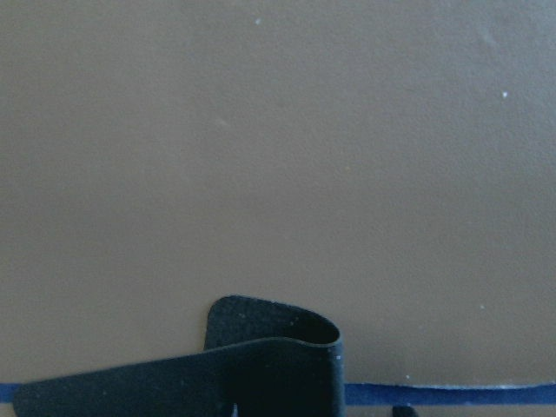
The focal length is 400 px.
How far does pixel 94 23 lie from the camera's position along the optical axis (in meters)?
0.143

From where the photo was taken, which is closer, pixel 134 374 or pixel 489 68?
pixel 489 68

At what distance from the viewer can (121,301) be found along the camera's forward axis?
165mm

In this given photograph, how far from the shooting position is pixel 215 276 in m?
0.159

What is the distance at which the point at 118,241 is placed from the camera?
0.524 ft

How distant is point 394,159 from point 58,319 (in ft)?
0.496

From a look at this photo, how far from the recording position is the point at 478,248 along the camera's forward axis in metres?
0.147

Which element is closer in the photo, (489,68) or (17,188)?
(489,68)

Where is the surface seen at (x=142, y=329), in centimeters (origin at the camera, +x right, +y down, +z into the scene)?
(-5.6, 5.1, 16.6)

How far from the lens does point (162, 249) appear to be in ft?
0.520

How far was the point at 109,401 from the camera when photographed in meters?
0.159

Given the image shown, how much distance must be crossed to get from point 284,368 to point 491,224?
9.1 cm

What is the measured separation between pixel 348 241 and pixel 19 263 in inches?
5.31

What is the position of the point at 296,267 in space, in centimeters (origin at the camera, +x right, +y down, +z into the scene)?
(0.7, 2.3, 15.5)

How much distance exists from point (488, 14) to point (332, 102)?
0.189ft

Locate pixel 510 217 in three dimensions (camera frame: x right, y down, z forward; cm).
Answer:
(8.3, 0.4, 14.4)

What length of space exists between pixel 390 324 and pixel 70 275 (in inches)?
5.13

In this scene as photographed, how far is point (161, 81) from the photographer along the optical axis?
0.145m

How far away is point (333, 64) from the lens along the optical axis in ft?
0.456

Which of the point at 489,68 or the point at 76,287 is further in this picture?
the point at 76,287
